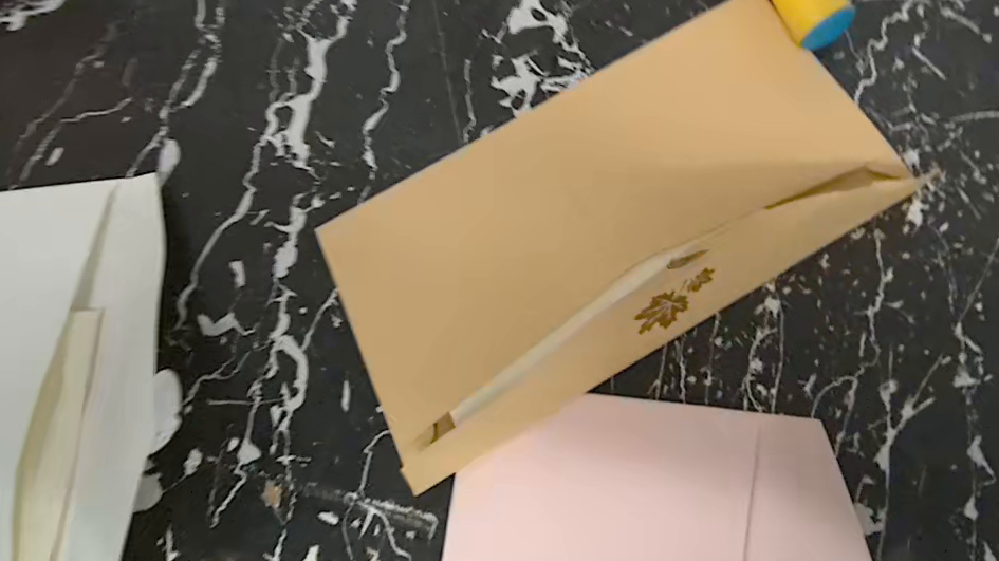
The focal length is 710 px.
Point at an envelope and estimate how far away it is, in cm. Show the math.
Position in the image: (632, 205)
Edge pixels: (365, 362), (832, 80)
Span in pixels = sqrt((832 - 365)**2 + (362 - 80)**2) = 546 px
Real span ~ 21.6 cm
Distance from the camera = focal length * real span / span in pixels = 710 * 21.6 / 546 = 28.1 cm
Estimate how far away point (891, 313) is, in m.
0.261
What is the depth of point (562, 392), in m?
0.254
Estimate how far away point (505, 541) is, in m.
0.239
